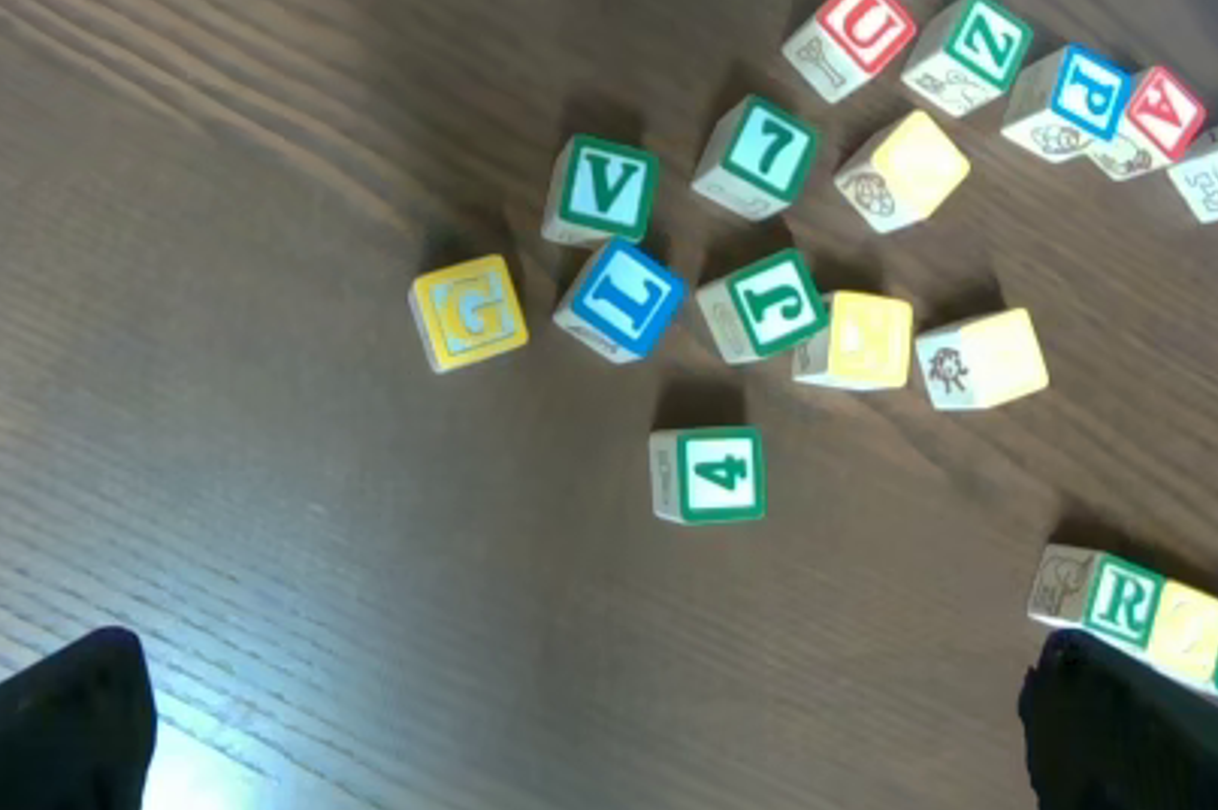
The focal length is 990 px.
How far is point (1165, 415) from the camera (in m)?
0.402
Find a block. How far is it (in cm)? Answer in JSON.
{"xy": [908, 170], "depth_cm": 35.0}
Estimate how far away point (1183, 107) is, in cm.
38.0
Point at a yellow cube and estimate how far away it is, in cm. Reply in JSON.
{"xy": [463, 297], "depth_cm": 31.1}
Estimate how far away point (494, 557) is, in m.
0.336
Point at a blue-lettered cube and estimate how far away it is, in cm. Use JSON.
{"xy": [618, 309], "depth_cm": 32.2}
